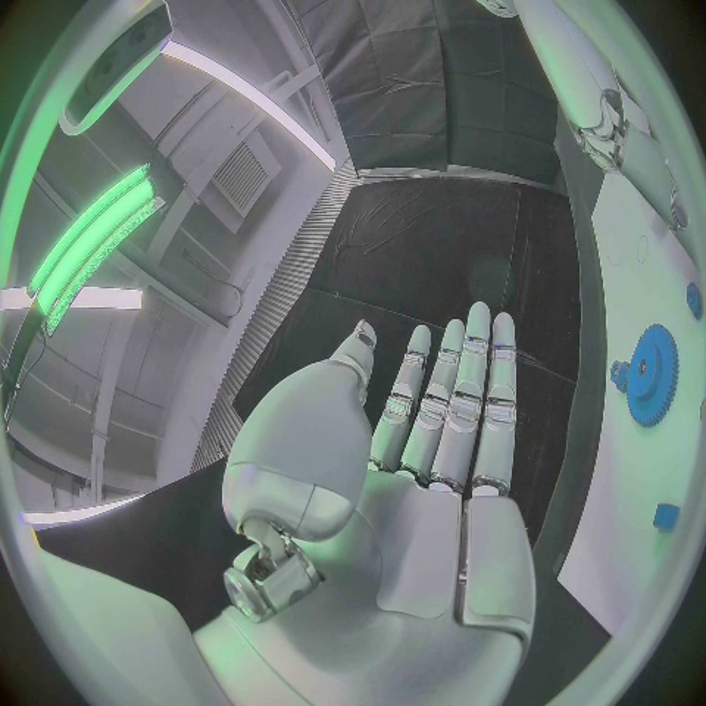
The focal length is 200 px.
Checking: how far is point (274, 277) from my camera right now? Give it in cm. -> Close to 141.6 centimeters.
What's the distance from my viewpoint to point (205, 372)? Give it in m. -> Maybe 1.465 meters.
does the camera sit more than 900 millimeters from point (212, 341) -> yep
